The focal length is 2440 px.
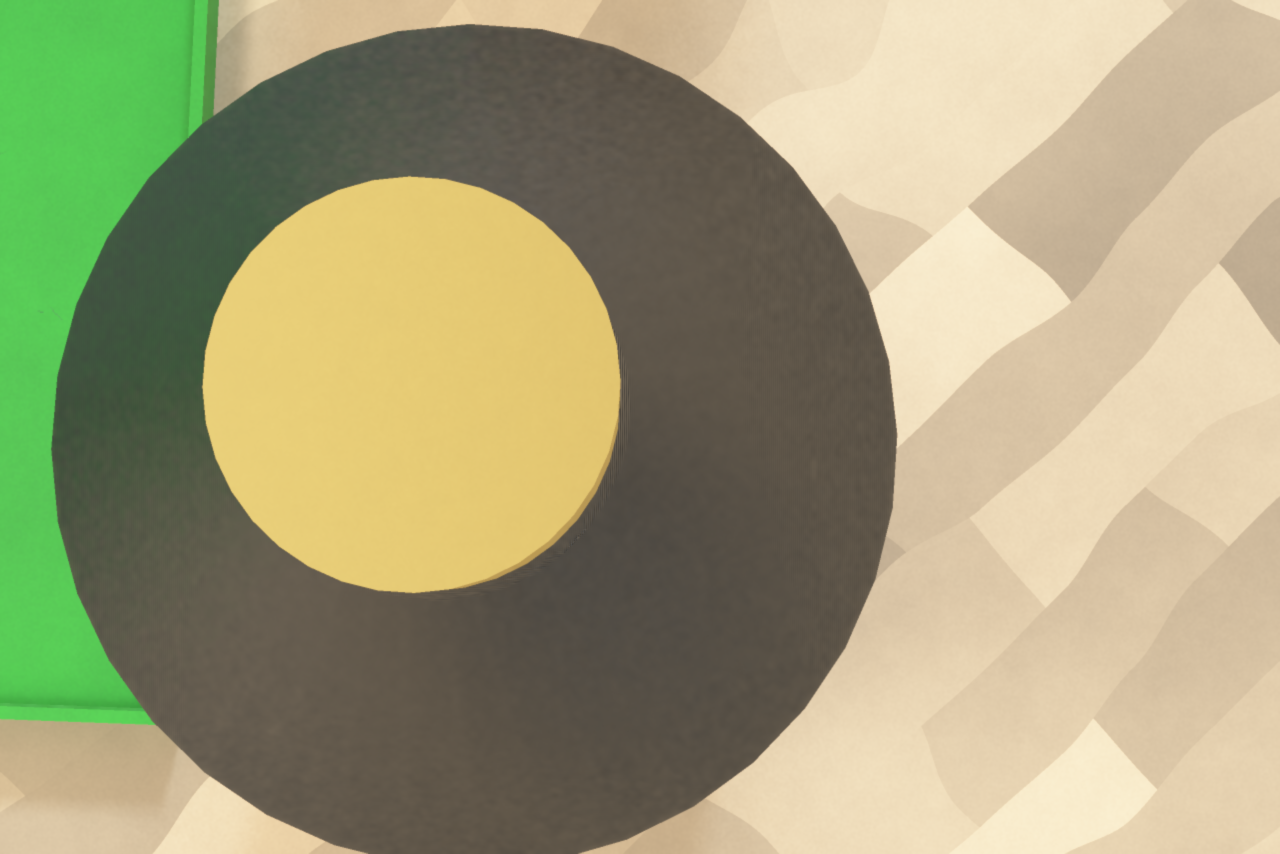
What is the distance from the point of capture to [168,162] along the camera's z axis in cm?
25.3

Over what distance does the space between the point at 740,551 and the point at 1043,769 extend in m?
0.275

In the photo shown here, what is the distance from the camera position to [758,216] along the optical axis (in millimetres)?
240

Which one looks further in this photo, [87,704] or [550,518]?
[87,704]

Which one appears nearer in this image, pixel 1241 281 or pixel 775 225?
pixel 775 225

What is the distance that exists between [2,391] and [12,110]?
5.6cm

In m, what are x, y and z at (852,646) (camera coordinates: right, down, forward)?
(0.042, 0.044, 0.484)

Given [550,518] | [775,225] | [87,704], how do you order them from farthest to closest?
[87,704] → [775,225] → [550,518]

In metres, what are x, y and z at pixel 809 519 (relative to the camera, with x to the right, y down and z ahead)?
(0.016, 0.009, 0.235)

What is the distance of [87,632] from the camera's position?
1.575 feet

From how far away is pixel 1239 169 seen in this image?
1.610 ft

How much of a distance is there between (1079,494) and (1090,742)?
0.049m

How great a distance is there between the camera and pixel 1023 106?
0.491 m

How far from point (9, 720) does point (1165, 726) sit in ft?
0.752

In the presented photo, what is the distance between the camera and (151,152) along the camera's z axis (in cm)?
48.6

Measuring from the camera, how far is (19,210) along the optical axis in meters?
0.485

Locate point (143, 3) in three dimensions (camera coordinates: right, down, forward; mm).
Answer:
(-99, -85, 488)

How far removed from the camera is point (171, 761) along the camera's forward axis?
0.482 m

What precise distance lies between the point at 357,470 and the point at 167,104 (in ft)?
1.075

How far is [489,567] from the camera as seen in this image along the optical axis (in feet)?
0.572

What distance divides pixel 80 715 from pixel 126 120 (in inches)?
4.65

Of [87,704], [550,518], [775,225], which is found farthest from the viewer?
[87,704]
